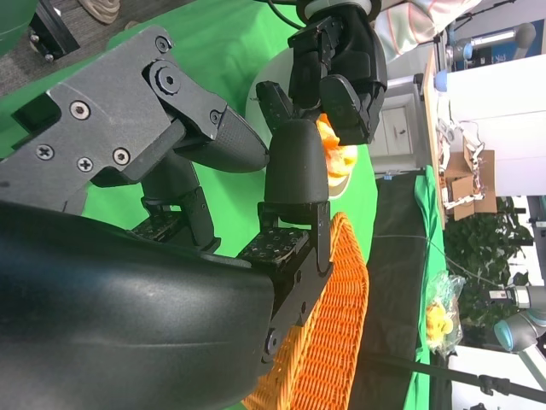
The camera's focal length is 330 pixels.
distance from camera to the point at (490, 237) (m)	4.073
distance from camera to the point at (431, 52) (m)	2.046
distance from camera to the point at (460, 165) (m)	2.229
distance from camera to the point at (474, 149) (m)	2.213
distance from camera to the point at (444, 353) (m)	1.069
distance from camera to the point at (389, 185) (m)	1.356
